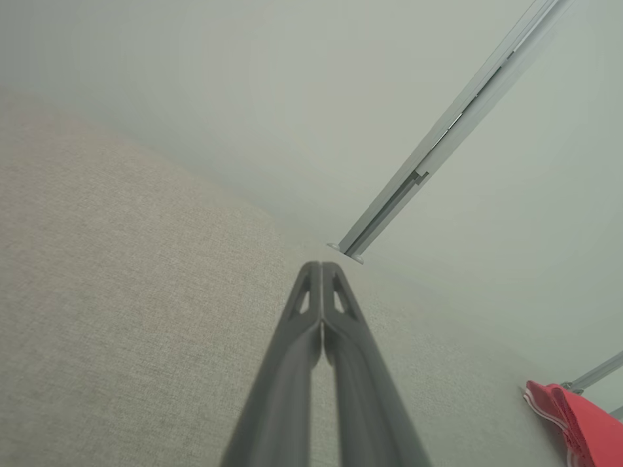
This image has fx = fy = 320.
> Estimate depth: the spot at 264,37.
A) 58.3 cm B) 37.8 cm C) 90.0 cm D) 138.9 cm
A) 58.3 cm
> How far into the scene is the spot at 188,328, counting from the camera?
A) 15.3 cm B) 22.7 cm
B) 22.7 cm
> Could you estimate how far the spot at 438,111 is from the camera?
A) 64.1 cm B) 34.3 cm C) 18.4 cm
A) 64.1 cm
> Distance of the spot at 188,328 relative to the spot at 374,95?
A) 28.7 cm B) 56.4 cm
B) 56.4 cm
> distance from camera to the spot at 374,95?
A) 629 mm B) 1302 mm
A) 629 mm
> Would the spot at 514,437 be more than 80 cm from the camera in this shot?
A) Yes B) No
B) No
